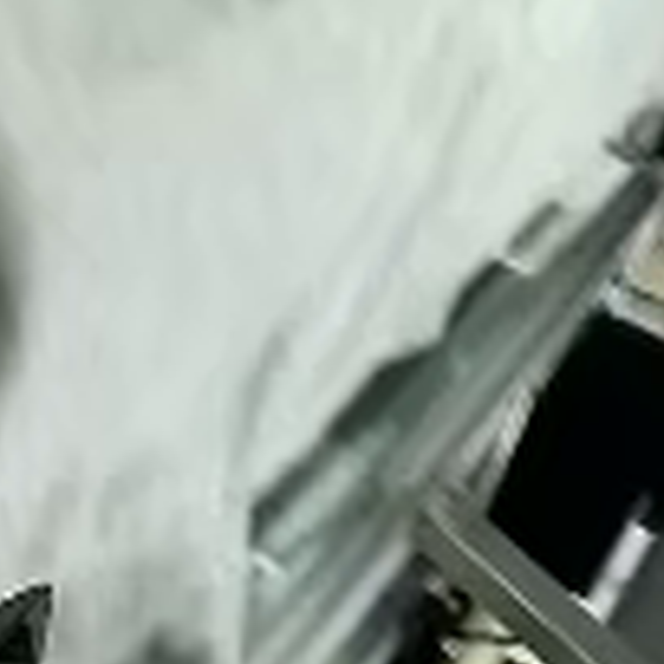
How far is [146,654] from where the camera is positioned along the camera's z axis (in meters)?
0.390

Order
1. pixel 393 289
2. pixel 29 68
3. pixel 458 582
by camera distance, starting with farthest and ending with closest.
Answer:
pixel 458 582 > pixel 393 289 > pixel 29 68

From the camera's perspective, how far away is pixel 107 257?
25.3cm

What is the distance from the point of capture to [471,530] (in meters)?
0.631

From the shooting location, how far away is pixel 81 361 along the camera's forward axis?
26.4cm

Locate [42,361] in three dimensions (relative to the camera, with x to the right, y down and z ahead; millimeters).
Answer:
(-46, 5, 250)

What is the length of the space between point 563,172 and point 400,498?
0.477 ft

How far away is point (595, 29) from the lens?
0.526 metres

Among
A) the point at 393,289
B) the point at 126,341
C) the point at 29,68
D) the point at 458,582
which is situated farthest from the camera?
the point at 458,582

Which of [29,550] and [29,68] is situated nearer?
[29,68]

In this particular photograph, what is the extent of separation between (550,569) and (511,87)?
1.302 ft

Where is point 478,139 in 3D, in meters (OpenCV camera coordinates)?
(0.042, -0.055, 0.450)

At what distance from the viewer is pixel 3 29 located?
193 millimetres

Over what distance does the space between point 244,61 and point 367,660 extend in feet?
1.670

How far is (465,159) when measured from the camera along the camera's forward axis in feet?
1.463

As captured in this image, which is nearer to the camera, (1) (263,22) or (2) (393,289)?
(1) (263,22)

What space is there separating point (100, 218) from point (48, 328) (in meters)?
0.019

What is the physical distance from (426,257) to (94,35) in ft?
0.836

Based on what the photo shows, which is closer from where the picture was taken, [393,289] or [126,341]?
[126,341]

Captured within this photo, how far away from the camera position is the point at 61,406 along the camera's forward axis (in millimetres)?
266

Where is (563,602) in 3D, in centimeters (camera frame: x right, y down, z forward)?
(9.2, 10.7, 61.5)

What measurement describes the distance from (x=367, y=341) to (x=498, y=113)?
77 millimetres

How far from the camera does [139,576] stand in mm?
353
